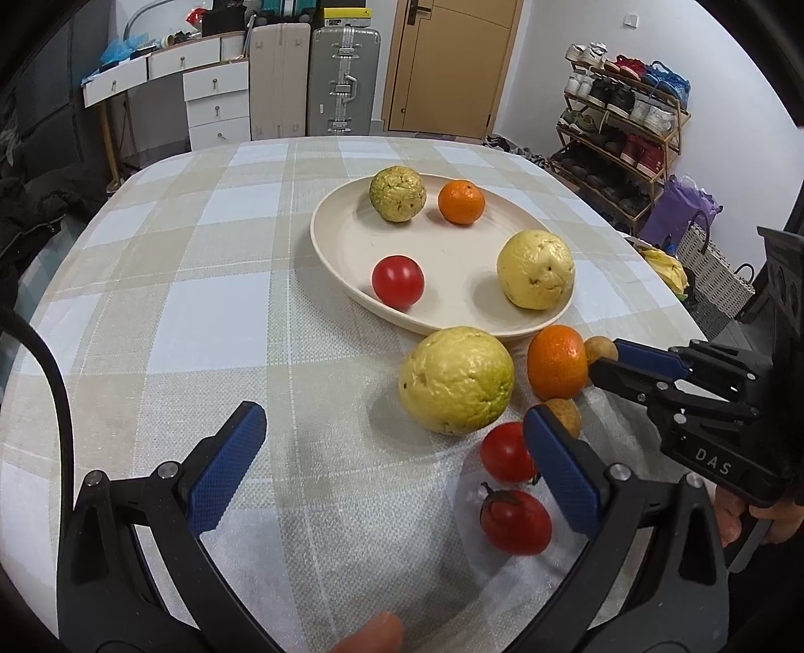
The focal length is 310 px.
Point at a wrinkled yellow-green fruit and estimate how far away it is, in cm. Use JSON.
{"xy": [456, 379], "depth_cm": 13.4}
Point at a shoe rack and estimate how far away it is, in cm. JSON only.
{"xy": [587, 143], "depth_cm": 141.0}
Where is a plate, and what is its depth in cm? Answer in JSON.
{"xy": [456, 259], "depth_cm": 27.1}
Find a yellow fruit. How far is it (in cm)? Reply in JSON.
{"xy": [565, 409], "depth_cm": 14.7}
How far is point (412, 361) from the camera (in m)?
0.148
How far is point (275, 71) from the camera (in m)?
1.345
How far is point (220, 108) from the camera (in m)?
1.391
